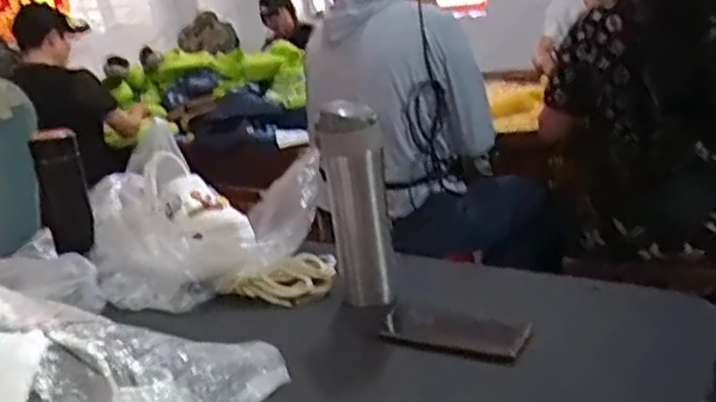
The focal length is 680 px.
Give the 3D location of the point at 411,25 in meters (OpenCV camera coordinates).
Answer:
(0.108, -0.353, 1.367)

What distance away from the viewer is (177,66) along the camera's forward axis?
269.7 centimetres

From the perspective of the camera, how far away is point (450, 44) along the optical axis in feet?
4.379

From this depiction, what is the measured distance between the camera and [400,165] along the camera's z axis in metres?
1.421

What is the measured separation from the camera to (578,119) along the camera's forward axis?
1504 millimetres

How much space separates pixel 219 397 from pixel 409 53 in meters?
1.049

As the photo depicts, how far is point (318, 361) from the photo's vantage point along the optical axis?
70.5 cm

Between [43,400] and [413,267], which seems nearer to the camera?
[43,400]

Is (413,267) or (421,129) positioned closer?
(413,267)

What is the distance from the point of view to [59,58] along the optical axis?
2.253 m

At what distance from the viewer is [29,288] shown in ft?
2.623

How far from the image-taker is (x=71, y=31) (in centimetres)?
230.1

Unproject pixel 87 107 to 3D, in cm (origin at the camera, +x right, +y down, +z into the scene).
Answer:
(-86.1, -29.6, 215.8)

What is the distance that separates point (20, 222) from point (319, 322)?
1030 mm

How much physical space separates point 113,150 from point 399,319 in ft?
5.904

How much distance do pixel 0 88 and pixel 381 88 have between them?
0.833 m

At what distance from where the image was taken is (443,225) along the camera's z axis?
154.6 centimetres

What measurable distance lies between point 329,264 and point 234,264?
0.123 m

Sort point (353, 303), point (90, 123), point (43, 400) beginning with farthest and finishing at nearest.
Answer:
point (90, 123)
point (353, 303)
point (43, 400)

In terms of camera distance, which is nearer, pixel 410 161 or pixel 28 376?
pixel 28 376

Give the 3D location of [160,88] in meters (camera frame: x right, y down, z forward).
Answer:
(-0.800, -0.456, 2.758)

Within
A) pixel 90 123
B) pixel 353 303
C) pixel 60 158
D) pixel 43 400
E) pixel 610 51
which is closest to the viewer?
pixel 43 400

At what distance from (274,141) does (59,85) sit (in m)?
0.687
